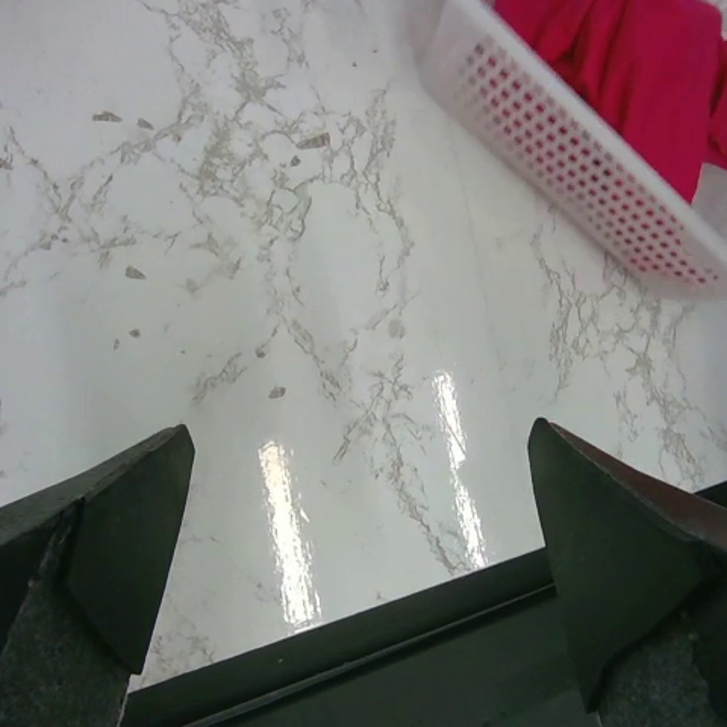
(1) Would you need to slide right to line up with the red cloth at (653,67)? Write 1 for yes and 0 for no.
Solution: 1
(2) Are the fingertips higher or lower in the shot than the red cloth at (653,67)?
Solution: lower
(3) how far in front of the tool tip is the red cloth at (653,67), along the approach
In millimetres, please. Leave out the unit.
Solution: 338
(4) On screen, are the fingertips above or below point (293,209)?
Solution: below
